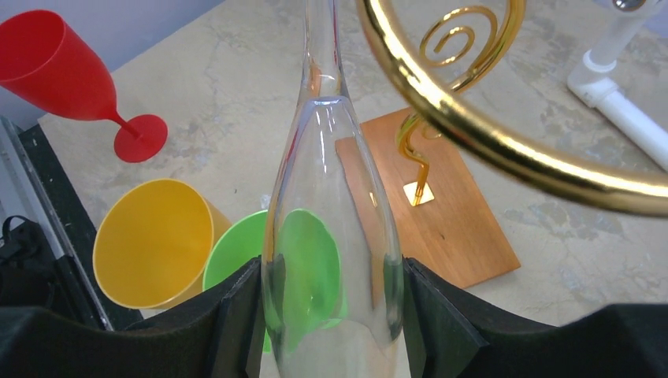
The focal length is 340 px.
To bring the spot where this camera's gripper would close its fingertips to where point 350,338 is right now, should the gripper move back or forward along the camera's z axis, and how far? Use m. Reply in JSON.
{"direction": "back", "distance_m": 0.037}

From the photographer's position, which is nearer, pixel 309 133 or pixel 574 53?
pixel 309 133

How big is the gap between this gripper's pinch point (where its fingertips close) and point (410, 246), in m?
0.210

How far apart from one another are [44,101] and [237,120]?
0.195 meters

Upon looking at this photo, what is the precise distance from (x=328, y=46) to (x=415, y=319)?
74mm

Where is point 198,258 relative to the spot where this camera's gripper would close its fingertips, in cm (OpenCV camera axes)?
(-12.0, 2.1, 14.6)

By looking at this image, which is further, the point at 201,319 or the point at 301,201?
the point at 301,201

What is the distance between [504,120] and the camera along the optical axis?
16.17 inches

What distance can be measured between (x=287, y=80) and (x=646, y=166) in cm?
43.7

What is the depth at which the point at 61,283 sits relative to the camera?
1.222 ft

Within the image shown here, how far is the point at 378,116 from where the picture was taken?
431 millimetres

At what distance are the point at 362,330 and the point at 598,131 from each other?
0.423 metres

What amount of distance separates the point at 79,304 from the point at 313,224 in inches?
15.85

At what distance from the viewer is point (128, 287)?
22.1 cm

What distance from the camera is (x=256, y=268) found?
11.8cm

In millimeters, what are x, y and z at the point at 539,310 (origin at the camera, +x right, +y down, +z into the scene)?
(192, 113, 325)

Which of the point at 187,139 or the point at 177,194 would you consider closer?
the point at 177,194

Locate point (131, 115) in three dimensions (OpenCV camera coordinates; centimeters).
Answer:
(-29.1, -10.8, 47.4)

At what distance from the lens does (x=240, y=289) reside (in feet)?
0.316

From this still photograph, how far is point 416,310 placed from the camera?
0.297ft

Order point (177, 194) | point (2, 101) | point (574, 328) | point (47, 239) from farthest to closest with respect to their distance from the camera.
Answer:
point (2, 101)
point (47, 239)
point (177, 194)
point (574, 328)

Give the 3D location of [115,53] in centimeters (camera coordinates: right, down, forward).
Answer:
(-34.9, -21.6, 52.4)

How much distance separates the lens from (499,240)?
1.102ft

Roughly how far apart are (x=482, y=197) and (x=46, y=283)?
47.3cm

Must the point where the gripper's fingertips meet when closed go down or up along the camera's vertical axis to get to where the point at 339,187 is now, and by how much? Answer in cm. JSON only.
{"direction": "up", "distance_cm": 3.8}

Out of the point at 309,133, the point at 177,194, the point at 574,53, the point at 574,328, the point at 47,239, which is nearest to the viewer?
the point at 574,328

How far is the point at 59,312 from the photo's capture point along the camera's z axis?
357 mm
